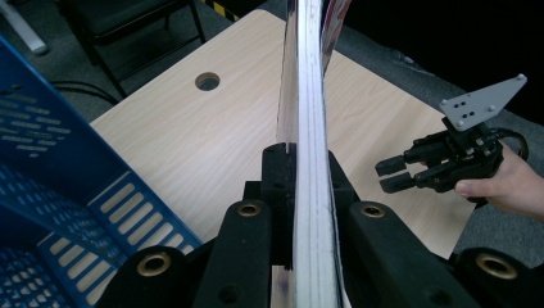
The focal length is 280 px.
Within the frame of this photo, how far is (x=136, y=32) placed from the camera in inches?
59.52

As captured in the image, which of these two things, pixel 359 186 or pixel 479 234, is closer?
pixel 359 186

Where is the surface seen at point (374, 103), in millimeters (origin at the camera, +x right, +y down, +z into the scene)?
(200, -100, 545)

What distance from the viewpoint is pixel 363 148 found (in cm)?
49.7

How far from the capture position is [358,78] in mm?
574

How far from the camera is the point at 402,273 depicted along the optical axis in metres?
0.053

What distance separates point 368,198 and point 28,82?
0.456m

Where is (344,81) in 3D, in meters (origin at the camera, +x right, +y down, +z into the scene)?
(0.148, -0.149, 0.570)

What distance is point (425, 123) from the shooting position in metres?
0.525

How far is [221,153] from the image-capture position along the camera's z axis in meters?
0.484

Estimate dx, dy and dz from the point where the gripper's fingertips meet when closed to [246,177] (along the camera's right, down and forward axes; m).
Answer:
(-0.051, 0.031, 0.350)

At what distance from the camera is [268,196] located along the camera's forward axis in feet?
0.275

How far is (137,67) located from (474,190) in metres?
1.485

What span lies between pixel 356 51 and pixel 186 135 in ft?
3.452

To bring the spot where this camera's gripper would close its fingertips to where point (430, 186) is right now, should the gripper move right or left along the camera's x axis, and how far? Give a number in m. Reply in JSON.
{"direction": "right", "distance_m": 0.191}

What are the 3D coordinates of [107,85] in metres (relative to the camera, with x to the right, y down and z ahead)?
(-0.814, -0.341, 1.367)

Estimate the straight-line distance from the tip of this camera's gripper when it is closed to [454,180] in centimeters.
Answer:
30.1

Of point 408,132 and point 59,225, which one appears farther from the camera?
point 408,132

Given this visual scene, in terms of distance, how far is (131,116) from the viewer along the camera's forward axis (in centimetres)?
51.5

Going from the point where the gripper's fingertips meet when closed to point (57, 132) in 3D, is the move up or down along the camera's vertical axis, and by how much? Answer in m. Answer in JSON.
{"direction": "up", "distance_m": 0.033}

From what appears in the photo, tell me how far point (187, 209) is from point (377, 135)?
35.6cm

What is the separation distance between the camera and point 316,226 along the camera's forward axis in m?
0.066

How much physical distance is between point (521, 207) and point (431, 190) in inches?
5.24

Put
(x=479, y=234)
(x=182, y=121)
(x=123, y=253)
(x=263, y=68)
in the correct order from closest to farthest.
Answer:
(x=123, y=253) < (x=182, y=121) < (x=263, y=68) < (x=479, y=234)

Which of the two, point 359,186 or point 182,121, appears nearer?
point 359,186

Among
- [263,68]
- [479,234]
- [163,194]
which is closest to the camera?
[163,194]

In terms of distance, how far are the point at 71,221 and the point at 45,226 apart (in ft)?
0.229
